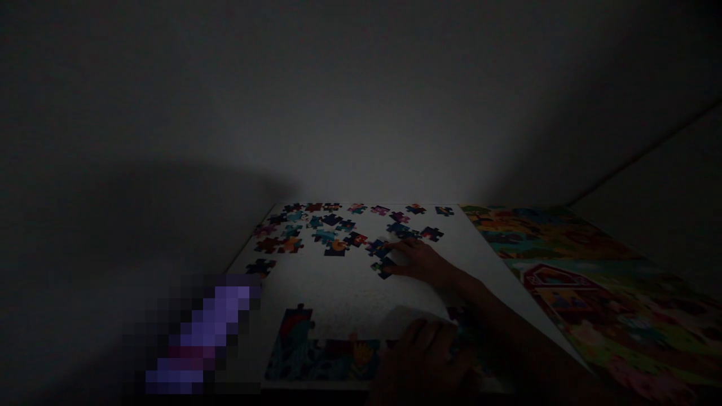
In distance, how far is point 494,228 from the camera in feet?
1.52

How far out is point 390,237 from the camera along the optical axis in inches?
17.07

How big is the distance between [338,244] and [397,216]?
0.20 meters

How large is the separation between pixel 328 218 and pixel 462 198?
425 millimetres

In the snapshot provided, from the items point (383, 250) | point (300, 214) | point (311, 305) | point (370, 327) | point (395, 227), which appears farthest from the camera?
point (300, 214)

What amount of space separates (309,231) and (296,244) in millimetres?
52

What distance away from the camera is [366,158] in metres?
0.55

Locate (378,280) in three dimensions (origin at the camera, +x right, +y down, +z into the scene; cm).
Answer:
(4.0, 19.6, 33.5)

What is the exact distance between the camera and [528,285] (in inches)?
12.94

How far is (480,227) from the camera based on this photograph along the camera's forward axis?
466mm

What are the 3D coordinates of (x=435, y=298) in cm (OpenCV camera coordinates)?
(13.7, 22.3, 31.0)

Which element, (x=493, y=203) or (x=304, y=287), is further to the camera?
(x=493, y=203)

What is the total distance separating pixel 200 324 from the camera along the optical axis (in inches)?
10.15

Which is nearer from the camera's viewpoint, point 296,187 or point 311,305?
point 311,305

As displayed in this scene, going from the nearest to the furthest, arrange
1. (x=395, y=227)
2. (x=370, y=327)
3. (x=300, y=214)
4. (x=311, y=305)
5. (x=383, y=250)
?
(x=370, y=327)
(x=311, y=305)
(x=383, y=250)
(x=395, y=227)
(x=300, y=214)

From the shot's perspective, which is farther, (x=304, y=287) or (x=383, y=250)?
(x=383, y=250)

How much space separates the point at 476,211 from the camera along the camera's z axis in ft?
1.72

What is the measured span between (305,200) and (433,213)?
39.6cm

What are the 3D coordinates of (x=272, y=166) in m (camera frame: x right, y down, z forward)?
(-0.266, -0.153, 0.547)

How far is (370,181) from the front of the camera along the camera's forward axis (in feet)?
1.84

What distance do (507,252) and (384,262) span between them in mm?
285

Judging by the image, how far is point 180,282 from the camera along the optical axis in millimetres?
329

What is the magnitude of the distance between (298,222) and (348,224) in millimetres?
136
